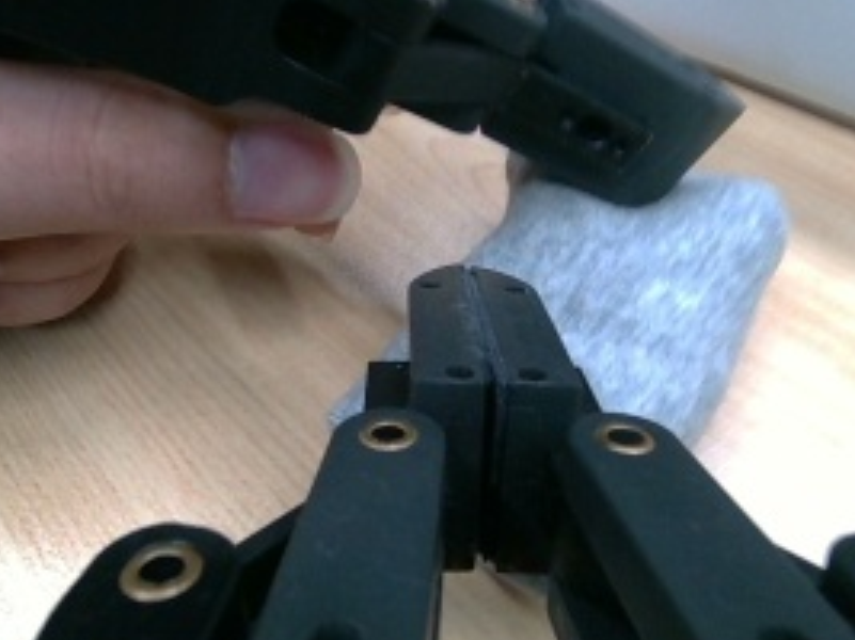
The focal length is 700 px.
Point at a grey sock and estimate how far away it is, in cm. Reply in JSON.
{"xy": [648, 276], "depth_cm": 11.1}
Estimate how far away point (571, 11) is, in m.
0.088
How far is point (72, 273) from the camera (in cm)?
11.7
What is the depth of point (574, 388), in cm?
7.9
